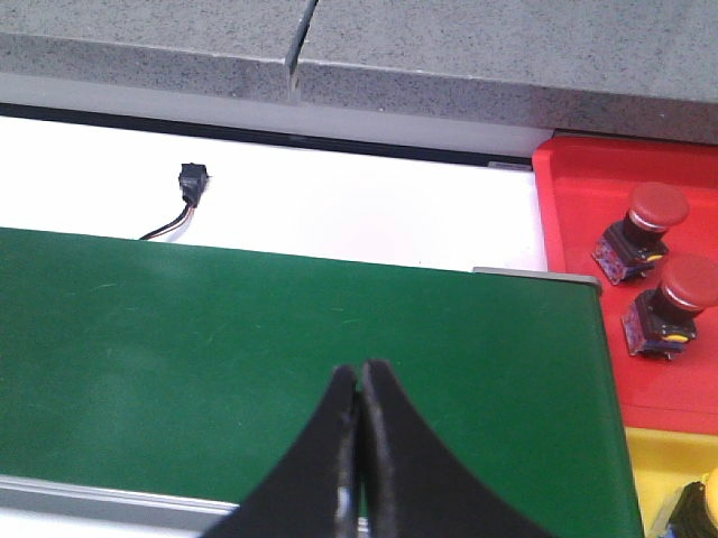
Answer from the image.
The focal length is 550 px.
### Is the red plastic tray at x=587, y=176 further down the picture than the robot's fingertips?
No.

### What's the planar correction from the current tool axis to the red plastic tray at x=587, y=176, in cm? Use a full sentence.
To center the red plastic tray at x=587, y=176 on the tool axis, the gripper moves 19.4 centimeters to the right and 3.3 centimeters down.

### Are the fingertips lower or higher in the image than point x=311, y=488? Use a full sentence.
The fingertips are higher in the image.

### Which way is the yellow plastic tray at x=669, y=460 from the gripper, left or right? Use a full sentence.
To reach the yellow plastic tray at x=669, y=460, the hand has to go right.

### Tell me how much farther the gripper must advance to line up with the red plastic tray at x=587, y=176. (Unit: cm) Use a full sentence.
Depth-wise, along the approach, the red plastic tray at x=587, y=176 lies in front of the fingers by 37.8 centimeters.

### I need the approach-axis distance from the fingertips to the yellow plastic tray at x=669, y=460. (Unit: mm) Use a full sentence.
Looking down the gripper's axis, the fingertips are behind the yellow plastic tray at x=669, y=460 by 169 millimeters.

